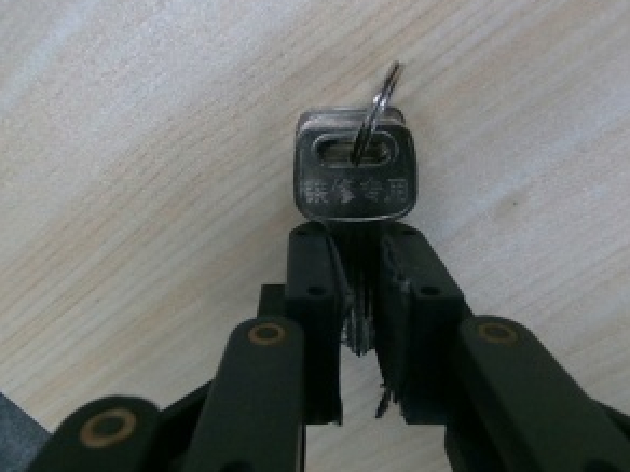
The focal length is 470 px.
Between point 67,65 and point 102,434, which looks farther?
point 67,65

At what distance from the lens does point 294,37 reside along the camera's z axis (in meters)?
0.095

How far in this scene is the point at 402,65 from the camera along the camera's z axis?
9.6cm

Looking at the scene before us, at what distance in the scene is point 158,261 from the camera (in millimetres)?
112

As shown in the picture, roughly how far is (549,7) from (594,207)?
4.5 cm

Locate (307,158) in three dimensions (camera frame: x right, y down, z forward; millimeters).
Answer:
(-1, -14, 85)

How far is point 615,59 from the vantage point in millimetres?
95

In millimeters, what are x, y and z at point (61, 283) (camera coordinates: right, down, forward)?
(-62, 12, 114)

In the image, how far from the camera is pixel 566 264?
0.362 ft

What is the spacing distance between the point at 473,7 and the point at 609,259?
66mm

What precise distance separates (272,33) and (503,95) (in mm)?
50

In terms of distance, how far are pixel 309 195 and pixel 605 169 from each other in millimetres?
68

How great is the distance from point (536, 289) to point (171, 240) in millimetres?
88

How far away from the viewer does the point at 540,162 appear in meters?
0.103

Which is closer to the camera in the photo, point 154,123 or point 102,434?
point 102,434

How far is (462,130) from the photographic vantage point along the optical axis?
0.101m

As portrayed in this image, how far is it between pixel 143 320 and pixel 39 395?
0.039 m

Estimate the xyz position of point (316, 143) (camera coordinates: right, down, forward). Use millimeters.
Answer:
(0, -17, 83)

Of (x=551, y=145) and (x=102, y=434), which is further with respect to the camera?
(x=551, y=145)

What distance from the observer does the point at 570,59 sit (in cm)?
9.5

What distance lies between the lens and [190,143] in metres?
0.103
